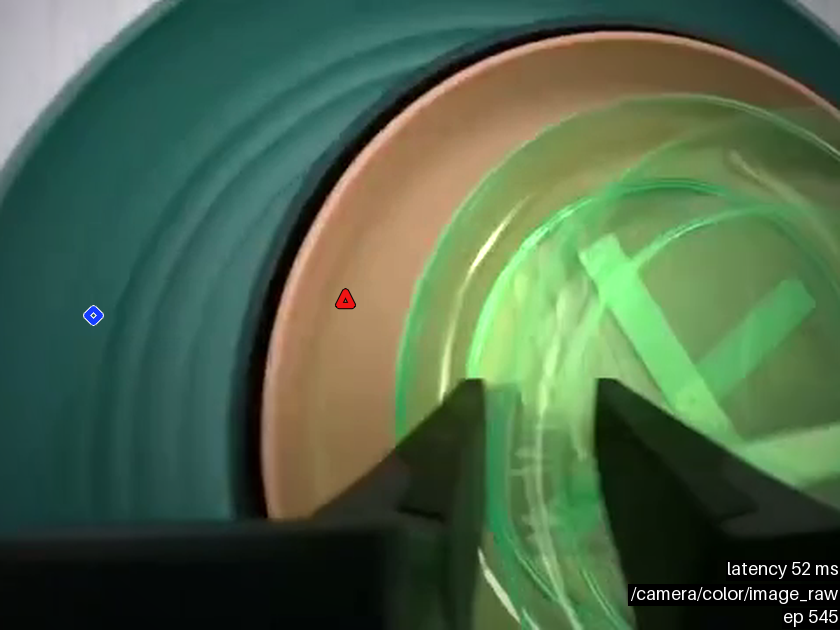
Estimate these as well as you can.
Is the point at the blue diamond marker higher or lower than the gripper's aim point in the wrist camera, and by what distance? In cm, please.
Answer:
1.7 cm up
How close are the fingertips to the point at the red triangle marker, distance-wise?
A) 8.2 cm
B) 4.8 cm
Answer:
B
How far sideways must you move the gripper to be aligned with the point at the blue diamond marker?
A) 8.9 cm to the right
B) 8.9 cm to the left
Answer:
B
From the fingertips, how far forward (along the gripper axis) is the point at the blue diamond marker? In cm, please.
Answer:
0.7 cm
